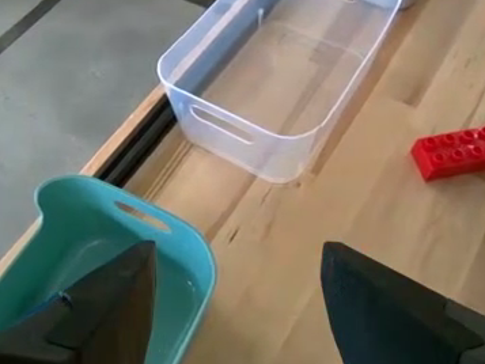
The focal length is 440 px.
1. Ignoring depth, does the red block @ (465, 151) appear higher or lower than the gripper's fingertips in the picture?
higher
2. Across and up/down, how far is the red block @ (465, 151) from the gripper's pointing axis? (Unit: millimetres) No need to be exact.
203 mm to the right, 40 mm down
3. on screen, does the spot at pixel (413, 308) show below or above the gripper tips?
below
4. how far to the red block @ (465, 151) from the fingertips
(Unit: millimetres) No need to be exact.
329 mm
